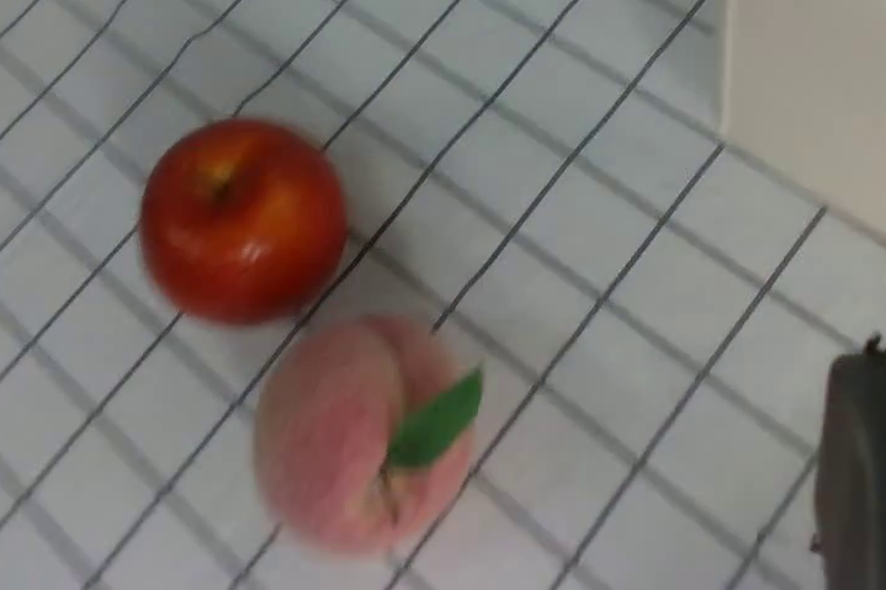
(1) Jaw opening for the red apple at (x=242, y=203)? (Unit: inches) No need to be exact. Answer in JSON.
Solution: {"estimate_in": 3}
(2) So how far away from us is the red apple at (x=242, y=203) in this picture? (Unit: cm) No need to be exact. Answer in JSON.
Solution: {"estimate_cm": 43}
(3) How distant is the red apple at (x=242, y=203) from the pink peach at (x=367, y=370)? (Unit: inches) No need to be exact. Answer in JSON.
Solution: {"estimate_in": 3}
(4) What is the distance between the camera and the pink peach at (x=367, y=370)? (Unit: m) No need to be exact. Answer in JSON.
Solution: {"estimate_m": 0.39}
